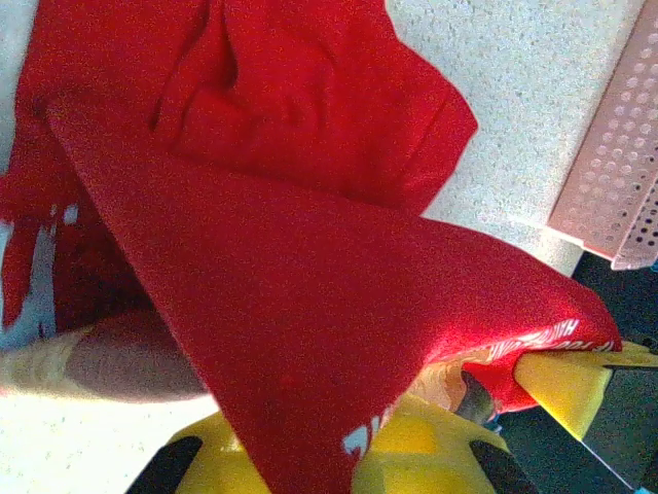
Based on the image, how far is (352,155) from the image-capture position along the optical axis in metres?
0.227

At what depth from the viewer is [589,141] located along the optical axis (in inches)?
17.78

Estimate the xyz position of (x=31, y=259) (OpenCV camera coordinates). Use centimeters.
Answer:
(-11.5, 0.5, 15.3)

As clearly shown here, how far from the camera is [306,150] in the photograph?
0.212 m

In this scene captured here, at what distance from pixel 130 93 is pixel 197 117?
28mm

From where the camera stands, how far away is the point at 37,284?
0.515 ft

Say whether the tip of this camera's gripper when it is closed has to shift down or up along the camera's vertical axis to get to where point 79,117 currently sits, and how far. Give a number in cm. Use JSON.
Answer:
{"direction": "up", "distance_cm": 7.9}

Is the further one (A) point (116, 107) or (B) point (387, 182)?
(B) point (387, 182)

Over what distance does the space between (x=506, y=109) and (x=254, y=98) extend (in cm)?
23.7

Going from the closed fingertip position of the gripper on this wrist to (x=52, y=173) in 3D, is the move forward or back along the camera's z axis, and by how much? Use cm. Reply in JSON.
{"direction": "forward", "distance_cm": 5.1}

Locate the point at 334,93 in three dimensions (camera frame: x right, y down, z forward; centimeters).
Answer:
(0.3, -8.1, 21.1)

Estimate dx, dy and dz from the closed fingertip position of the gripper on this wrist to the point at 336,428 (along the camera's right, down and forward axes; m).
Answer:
(0.000, -0.004, -0.026)

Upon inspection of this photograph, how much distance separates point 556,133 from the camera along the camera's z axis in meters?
0.407

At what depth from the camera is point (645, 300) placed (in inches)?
23.56

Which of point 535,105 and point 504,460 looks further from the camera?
point 535,105

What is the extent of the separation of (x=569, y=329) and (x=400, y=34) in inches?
7.11

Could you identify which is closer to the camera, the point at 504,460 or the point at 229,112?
the point at 504,460

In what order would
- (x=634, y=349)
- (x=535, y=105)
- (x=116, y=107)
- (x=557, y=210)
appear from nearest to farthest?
(x=116, y=107) < (x=634, y=349) < (x=535, y=105) < (x=557, y=210)

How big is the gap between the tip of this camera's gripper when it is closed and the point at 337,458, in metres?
0.031

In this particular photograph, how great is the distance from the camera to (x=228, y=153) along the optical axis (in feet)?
0.622

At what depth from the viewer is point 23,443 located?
18.5 cm

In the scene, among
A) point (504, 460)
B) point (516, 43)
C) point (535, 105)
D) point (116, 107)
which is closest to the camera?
point (504, 460)

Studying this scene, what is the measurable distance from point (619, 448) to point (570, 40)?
0.337m

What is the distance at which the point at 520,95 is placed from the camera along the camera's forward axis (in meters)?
0.336

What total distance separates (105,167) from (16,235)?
54 millimetres

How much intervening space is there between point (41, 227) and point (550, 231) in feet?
1.682

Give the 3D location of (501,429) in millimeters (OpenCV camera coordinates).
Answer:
(318, 338, 733)
